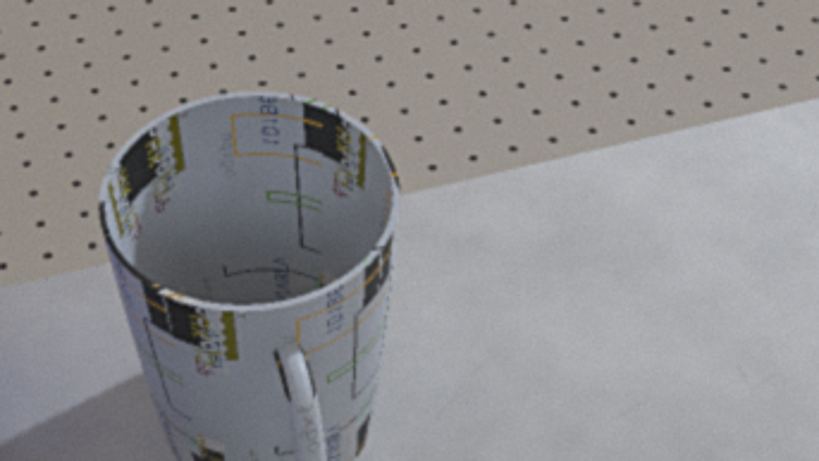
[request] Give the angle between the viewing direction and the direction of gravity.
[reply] 42 degrees.
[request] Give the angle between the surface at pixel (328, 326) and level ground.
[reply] 88 degrees.
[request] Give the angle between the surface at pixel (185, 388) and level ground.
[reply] 87 degrees.
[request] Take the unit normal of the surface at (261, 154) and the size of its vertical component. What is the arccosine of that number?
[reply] 88 degrees.
